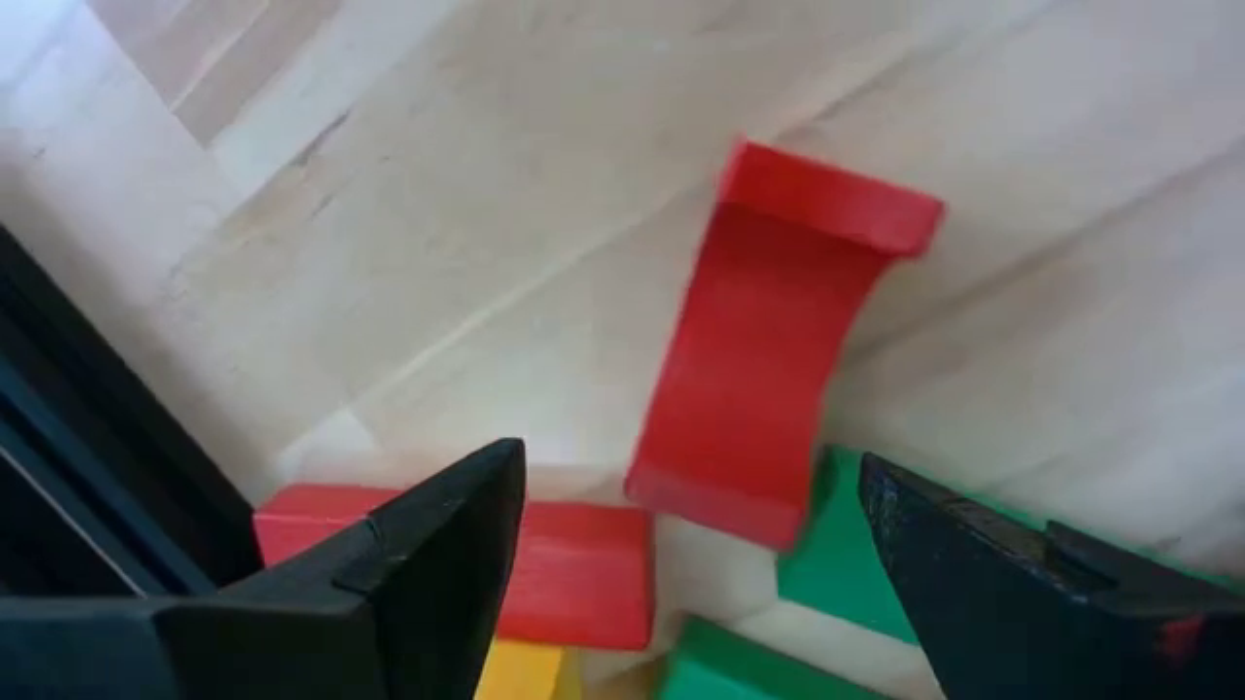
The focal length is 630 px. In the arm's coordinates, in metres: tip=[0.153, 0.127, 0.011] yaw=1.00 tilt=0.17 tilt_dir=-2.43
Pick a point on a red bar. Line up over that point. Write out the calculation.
Red bar: pixel (769, 370)
Spot straight below the gripper: (686, 465)
Gap right in the image ≈ 0.014 m
Gap up in the image ≈ 0.016 m
Image right, in the arm's axes = (cos(yaw), sin(yaw)) = (cos(1.00), sin(1.00)) = (0.540, 0.841)
Image up, in the arm's axes = (-sin(yaw), cos(yaw)) = (-0.841, 0.540)
Move = gap right · image right + gap up · image up = 0.014 · (0.540, 0.841) + 0.016 · (-0.841, 0.540) = (-0.006, 0.020) m
Goal = tip + move = (0.153, 0.127) + (-0.006, 0.020) = (0.147, 0.147) m
Length of the move = √((-0.006)² + 0.020²) = 0.021 m
Lined up to begin with (within 0.02 m)? 0.021 ≥ 0.02, so no
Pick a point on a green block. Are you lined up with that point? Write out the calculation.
Green block: pixel (856, 564)
Spot straight below the gripper: (686, 465)
Gap right in the image ≈ 0.034 m
Gap up in the image ≈ -0.028 m
Image right, in the arm's axes = (cos(yaw), sin(yaw)) = (cos(1.00), sin(1.00)) = (0.540, 0.841)
Image up, in the arm's axes = (-sin(yaw), cos(yaw)) = (-0.841, 0.540)
Move = gap right · image right + gap up · image up = 0.034 · (0.540, 0.841) + (-0.028) · (-0.841, 0.540) = (0.042, 0.013) m
Goal = tip + move = (0.153, 0.127) + (0.042, 0.013) = (0.195, 0.140) m
Length of the move = √(0.042² + 0.013²) = 0.044 m
Lined up (within 0.02 m)? 0.044 ≥ 0.02, so no
